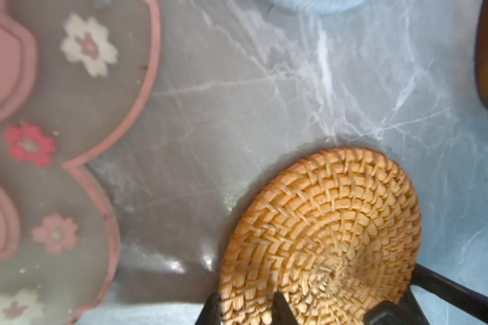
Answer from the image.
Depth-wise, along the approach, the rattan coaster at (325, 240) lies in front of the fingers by 1.6 cm.
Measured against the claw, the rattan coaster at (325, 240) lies right.
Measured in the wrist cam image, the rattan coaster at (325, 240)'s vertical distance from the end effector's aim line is 1.8 cm up.
